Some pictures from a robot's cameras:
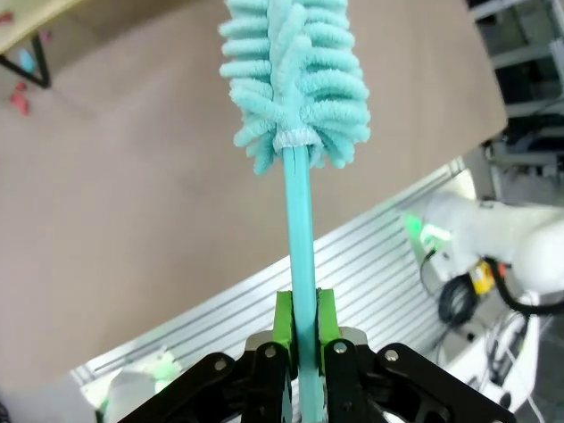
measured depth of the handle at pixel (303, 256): 0.125 metres.
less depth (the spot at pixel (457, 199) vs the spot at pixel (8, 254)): The spot at pixel (8, 254).
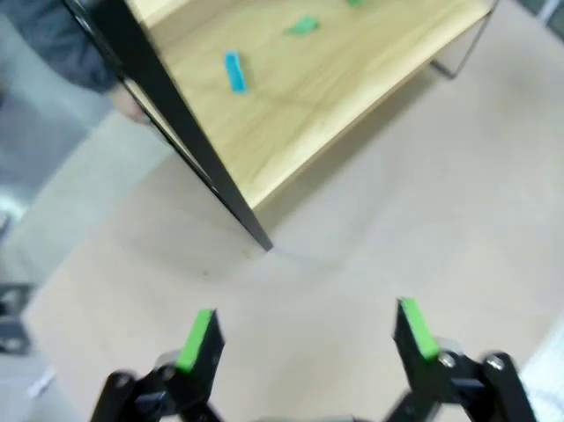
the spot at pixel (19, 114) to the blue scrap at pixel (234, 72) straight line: 2.311 metres.
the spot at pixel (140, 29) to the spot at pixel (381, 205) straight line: 0.372 metres.
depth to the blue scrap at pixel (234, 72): 0.270 metres.
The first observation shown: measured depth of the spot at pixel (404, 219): 0.711 metres.
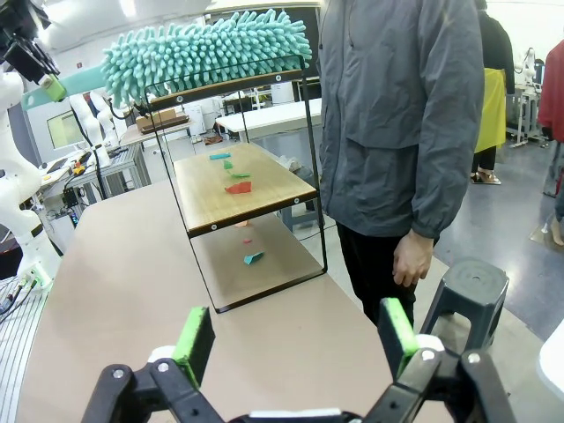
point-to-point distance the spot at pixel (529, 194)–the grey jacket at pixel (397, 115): 2.529 metres.
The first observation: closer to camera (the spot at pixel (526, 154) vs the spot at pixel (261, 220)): The spot at pixel (261, 220).
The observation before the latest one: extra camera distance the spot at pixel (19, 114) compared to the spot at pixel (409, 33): 1.314 metres.
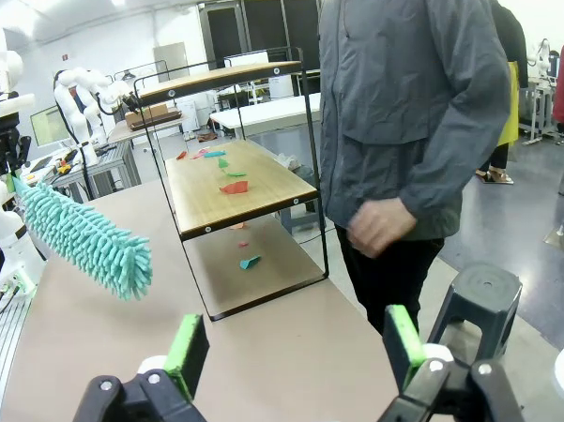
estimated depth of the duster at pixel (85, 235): 0.440 metres.
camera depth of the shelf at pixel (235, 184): 0.536 metres.
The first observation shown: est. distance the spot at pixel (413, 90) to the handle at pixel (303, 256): 0.513 metres.
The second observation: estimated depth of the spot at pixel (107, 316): 0.385 metres.
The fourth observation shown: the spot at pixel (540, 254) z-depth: 1.572 metres.
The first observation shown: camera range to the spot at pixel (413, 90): 0.521 metres.
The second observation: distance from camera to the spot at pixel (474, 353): 0.345 metres.
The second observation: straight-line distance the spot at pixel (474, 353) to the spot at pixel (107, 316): 0.502 metres.
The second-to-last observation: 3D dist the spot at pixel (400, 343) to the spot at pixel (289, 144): 3.328 metres.
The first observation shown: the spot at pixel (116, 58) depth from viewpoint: 0.387 metres.
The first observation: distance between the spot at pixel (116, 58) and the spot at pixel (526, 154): 2.069 metres.
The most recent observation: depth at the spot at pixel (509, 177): 2.521 metres.
